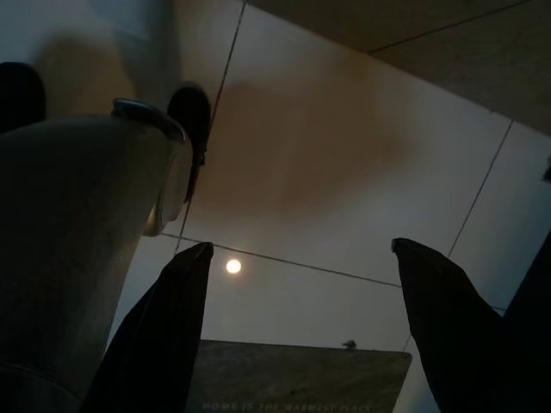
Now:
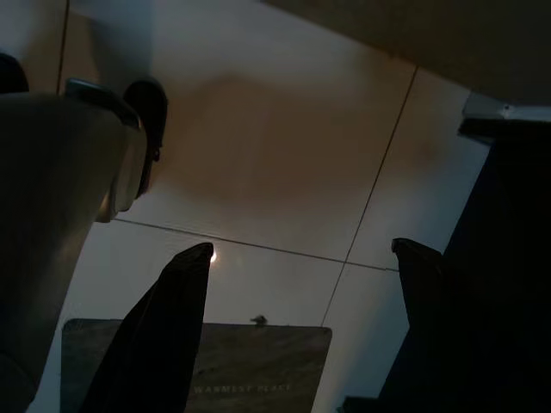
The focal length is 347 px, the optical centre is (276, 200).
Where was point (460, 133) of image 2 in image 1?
[544, 179]
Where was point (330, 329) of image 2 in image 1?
[410, 355]
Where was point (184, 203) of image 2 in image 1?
[300, 238]
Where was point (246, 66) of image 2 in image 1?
[369, 120]
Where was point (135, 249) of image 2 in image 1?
[252, 278]
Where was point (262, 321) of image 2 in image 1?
[352, 345]
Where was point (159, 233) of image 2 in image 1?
[275, 264]
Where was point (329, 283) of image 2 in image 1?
hidden
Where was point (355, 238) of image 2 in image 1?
hidden
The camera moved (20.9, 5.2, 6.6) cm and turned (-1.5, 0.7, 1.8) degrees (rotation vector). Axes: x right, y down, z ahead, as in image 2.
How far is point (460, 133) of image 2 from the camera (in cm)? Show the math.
Match in image 1: (544, 179)
Lens distortion: small
Without the rotation = (544, 179) rotated by (1.5, -0.7, -1.8) degrees = (537, 162)
Parallax in x = 537 - 460 = 77 px
Pixels from centre = 537 - 276 = 261 px
Depth = (focal length × move right - pixels from centre × move ahead) / parallax = (347 × 20.9 - 261 × 6.6) / 77 = (7252.3 - 1722.6) / 77 = 5529.7 / 77 = 71.8 cm
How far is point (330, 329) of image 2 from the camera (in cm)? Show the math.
Match in image 1: (410, 355)
Lens distortion: small
Without the rotation = (410, 355) rotated by (1.5, -0.7, -1.8) degrees = (408, 339)
Parallax in x = 408 - 330 = 78 px
Pixels from centre = 408 - 276 = 132 px
Depth = (focal length × move right - pixels from centre × move ahead) / parallax = (347 × 20.9 - 132 × 6.6) / 78 = (7252.3 - 871.2) / 78 = 6381.1 / 78 = 81.8 cm
